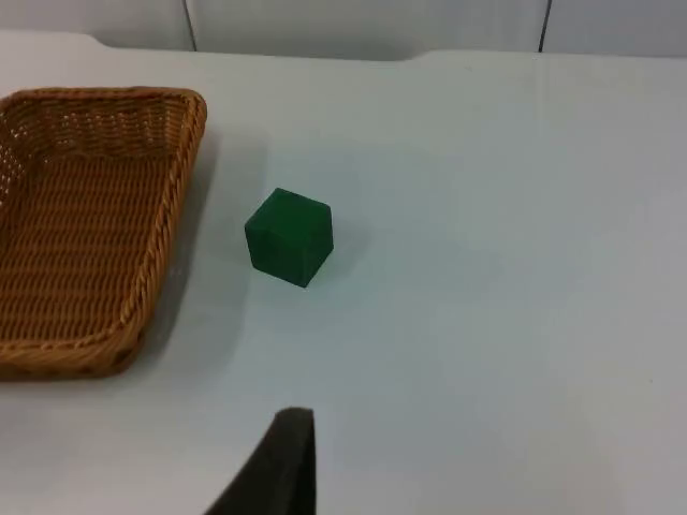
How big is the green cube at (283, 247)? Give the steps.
Actual size ≈ 6.5 cm
Edges: (273, 274), (304, 198)
Size in pixels = √((304 − 273)² + (274 − 198)²) = 82 px
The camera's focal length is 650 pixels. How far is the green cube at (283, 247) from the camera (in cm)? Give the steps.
Depth = focal length × actual size ÷ size in pixels = 650 × 6.5 ÷ 82 = 51.5 cm
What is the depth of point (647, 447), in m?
0.410
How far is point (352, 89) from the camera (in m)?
0.690
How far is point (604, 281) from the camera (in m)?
0.501
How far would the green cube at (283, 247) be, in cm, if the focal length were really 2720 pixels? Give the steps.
Depth = focal length × actual size ÷ size in pixels = 2720 × 6.5 ÷ 82 = 215.6 cm
